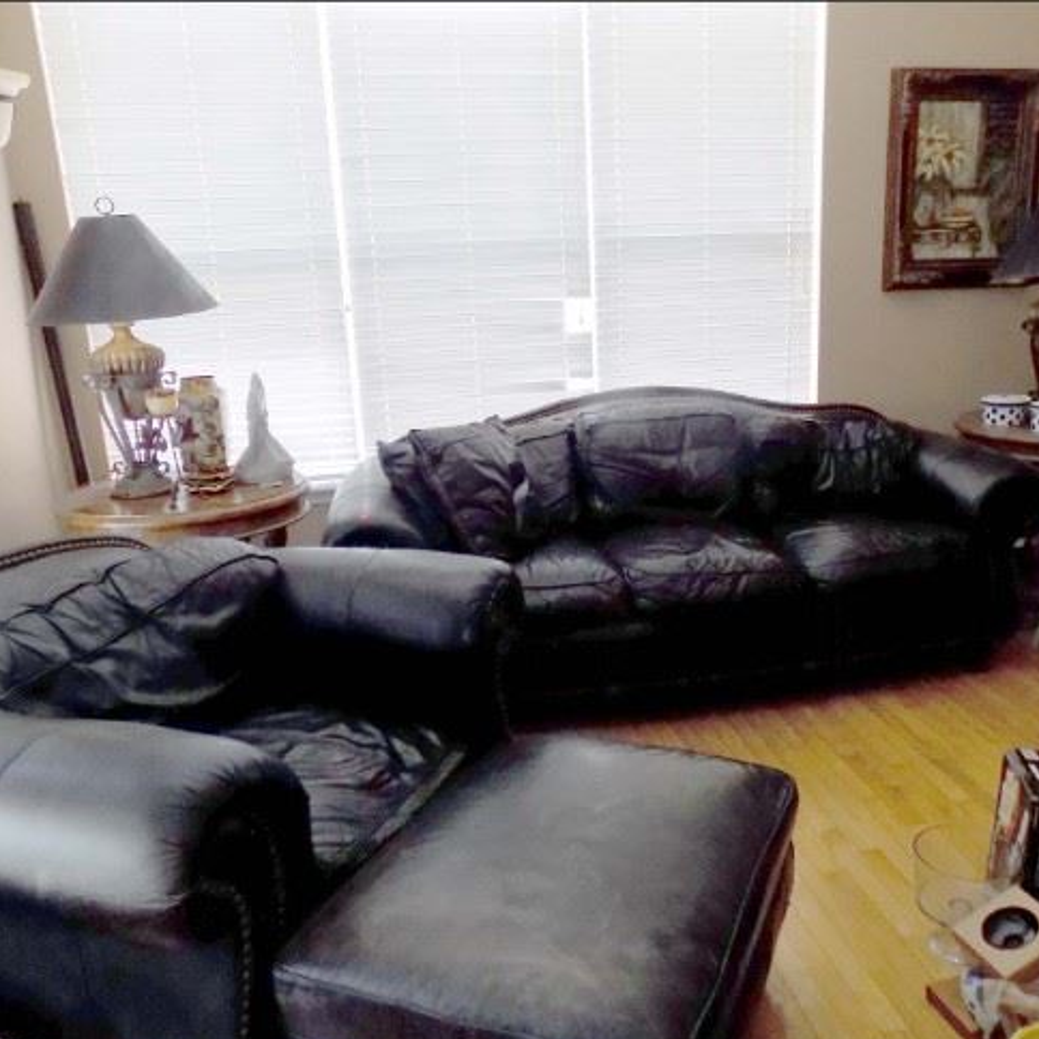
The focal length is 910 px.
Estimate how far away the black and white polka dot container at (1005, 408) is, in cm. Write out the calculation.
Edge pixels: (979, 410), (1029, 410)
True size ≈ 13.8 cm
Size in pixels = 1029 − 979 = 50 px
Depth = focal length × true size ÷ size in pixels = 910 × 13.8 ÷ 50 = 251.2 cm
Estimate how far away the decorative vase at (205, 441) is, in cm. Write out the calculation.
Edge pixels: (195, 374), (209, 494)
True size ≈ 25.6 cm
Size in pixels = √((209 − 195)² + (494 − 374)²) = 121 px
Depth = focal length × true size ÷ size in pixels = 910 × 25.6 ÷ 121 = 192.5 cm
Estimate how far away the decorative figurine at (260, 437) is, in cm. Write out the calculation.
Edge pixels: (259, 374), (241, 483)
True size ≈ 24.6 cm
Size in pixels = √((259 − 241)² + (483 − 374)²) = 110 px
Depth = focal length × true size ÷ size in pixels = 910 × 24.6 ÷ 110 = 203.5 cm
